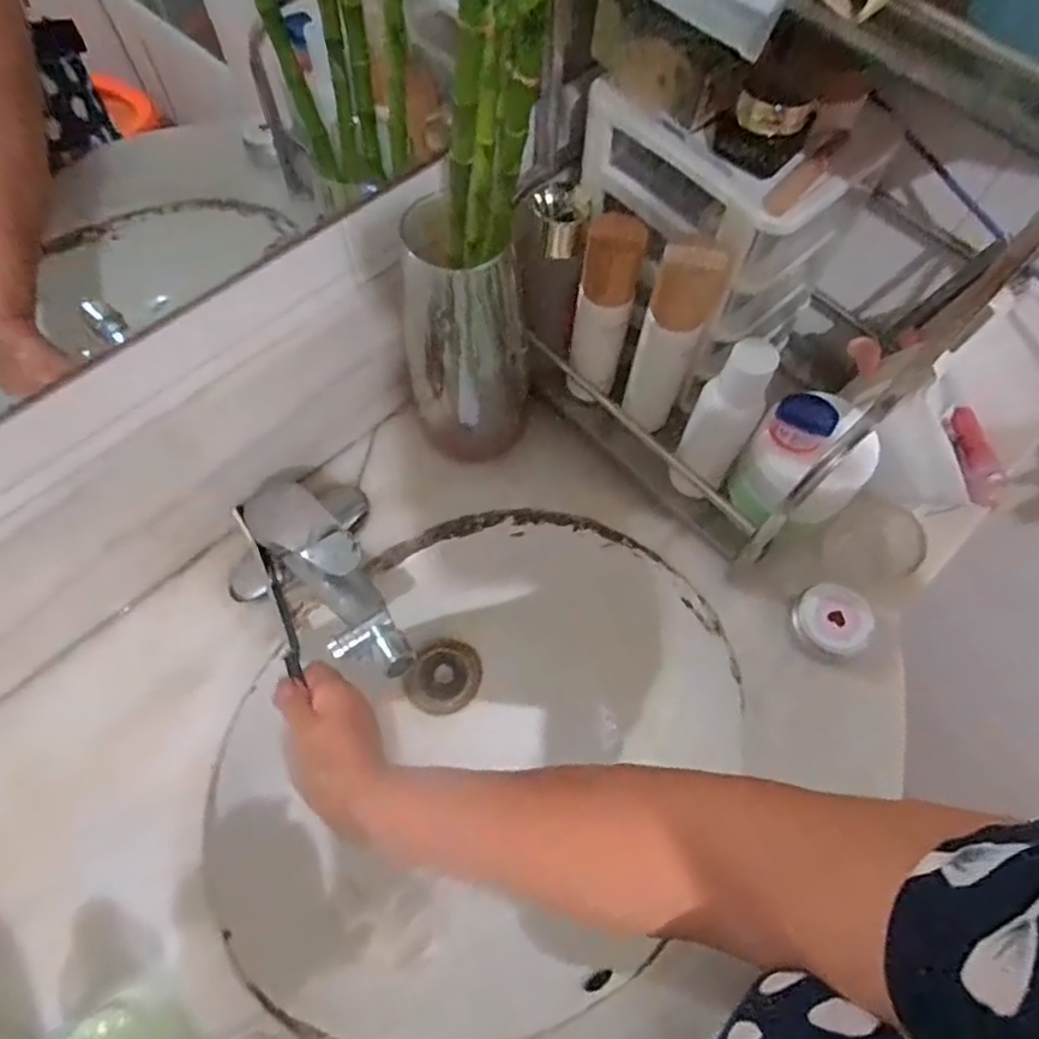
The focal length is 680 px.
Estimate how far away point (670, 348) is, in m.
0.453
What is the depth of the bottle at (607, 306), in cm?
49.3
